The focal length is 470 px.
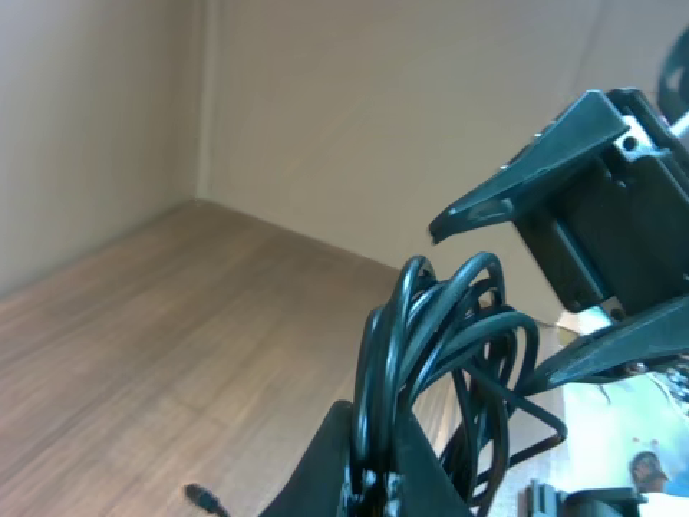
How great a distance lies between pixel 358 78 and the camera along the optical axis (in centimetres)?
83.2

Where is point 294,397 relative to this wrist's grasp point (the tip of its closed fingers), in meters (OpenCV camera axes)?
(-0.069, 0.148, 0.518)

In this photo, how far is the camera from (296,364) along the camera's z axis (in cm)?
66.6

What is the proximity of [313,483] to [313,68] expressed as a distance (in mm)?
878

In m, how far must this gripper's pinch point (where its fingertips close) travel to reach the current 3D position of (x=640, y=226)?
0.136

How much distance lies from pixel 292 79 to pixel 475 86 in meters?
0.339

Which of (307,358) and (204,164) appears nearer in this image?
(307,358)

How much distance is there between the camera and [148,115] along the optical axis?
2.737ft

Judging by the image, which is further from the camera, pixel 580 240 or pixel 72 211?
pixel 72 211

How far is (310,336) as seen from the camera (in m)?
0.720

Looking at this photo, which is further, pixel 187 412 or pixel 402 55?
pixel 402 55

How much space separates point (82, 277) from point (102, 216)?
124 millimetres

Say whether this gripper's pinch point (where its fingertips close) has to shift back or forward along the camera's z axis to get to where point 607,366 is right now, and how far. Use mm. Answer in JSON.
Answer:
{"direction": "forward", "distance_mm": 40}

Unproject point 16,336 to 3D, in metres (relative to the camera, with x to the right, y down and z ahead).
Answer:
(-0.420, 0.101, 0.619)

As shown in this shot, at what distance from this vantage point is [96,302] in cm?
70.1

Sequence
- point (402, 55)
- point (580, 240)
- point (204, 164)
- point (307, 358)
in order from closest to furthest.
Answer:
point (580, 240), point (307, 358), point (402, 55), point (204, 164)

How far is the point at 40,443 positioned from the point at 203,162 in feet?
2.140

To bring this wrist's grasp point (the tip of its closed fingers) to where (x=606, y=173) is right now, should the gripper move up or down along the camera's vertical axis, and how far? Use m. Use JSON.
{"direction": "up", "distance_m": 0.066}

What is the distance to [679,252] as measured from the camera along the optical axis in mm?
158

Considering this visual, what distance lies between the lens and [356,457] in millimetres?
79

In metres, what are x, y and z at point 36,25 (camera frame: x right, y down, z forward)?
(-0.383, -0.291, 0.601)

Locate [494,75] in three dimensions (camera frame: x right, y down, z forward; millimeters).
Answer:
(247, -301, 750)

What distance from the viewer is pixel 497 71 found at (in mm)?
745

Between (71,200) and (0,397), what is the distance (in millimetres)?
319

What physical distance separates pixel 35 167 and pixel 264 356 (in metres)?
0.412

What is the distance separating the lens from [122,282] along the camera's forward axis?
75.1 cm

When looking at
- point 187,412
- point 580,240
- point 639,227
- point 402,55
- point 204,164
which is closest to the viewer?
point 639,227
